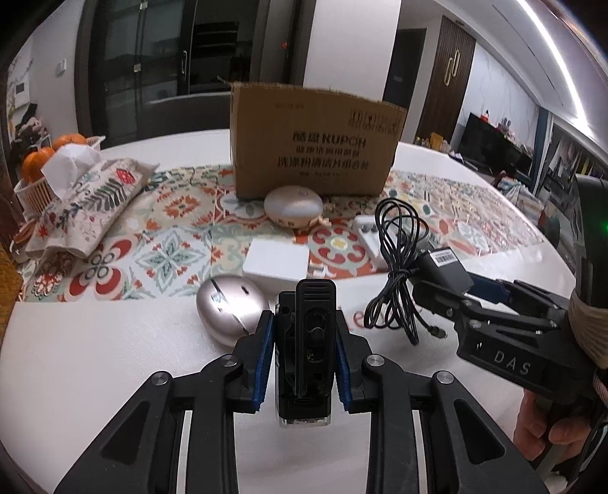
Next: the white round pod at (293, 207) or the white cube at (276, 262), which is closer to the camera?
The white cube is the nearer one.
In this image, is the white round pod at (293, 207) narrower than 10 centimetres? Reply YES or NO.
YES
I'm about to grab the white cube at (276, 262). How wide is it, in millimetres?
Close to 53 millimetres.
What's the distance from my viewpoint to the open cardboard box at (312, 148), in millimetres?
Estimated at 275 millimetres.
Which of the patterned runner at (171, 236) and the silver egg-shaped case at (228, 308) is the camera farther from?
The patterned runner sits farther back.
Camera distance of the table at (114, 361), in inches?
5.0 inches or so.
